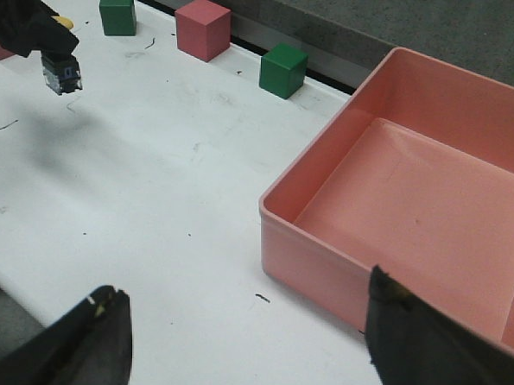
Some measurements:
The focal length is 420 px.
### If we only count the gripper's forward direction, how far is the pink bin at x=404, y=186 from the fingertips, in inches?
That'd be 15.1 inches.

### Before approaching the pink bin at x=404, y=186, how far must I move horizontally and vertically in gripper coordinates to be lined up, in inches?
The gripper should go 7.6 inches right and 3.7 inches down.

